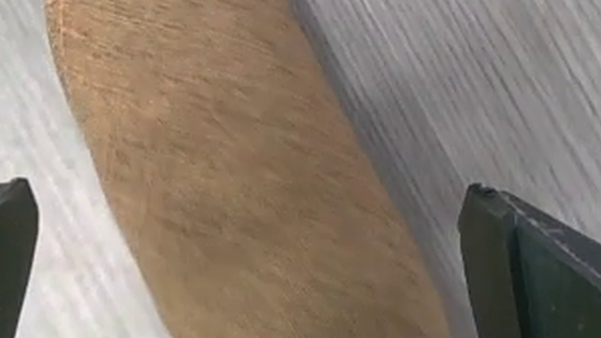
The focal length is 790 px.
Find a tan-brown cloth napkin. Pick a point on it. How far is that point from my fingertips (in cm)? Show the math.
Where the fingertips would meet: at (247, 211), depth ≈ 14.9 cm
Tan-brown cloth napkin: at (270, 242), depth ≈ 18.2 cm
Ahead = object depth − fingertip depth = 18.2 − 14.9 = 3.3 cm
Right of the fingertips ≈ 0.5 cm
Down from the fingertips ≈ 1.1 cm
Straight-line distance = √(ahead² + right² + down²) = √(3.3² + 0.5² + 1.1²) = 3.5 cm
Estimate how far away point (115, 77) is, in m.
0.191
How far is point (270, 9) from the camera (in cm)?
19.8
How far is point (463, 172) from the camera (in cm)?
21.9
